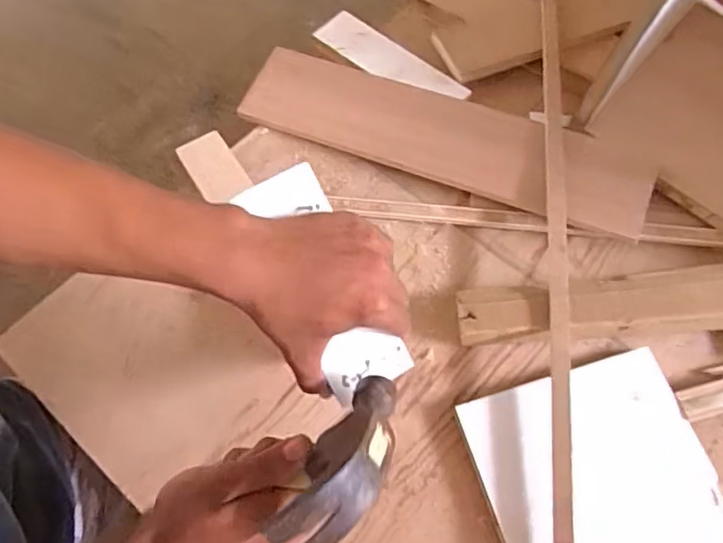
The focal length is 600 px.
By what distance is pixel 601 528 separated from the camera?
1.696 feet

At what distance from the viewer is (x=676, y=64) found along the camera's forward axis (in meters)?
0.73

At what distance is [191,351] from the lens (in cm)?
61.4

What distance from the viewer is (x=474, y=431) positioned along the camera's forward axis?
0.55 m

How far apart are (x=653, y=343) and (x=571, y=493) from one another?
0.590 ft

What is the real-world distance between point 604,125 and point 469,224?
209 mm

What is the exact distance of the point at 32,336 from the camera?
1.995 ft

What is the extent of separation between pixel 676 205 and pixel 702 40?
0.830 ft

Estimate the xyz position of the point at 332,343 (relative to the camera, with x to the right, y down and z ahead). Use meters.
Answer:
(-0.020, 0.051, 0.427)

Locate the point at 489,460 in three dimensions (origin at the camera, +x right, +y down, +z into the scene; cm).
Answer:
(11.6, 17.2, 54.3)

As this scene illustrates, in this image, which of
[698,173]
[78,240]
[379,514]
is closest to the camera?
[78,240]

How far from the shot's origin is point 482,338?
580 mm

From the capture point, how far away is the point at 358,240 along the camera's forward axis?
39.6 cm

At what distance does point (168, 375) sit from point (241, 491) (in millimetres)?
264

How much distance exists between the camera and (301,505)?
1.075 ft

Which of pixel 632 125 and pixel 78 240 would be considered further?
pixel 632 125

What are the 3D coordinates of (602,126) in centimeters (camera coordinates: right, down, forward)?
(28.3, -17.1, 69.8)

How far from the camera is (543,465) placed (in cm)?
54.4

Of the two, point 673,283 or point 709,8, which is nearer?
point 673,283

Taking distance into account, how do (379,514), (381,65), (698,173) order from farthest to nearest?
1. (381,65)
2. (698,173)
3. (379,514)

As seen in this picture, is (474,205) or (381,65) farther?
(381,65)

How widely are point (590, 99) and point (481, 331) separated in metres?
0.29

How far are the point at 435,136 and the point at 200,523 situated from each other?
486 mm
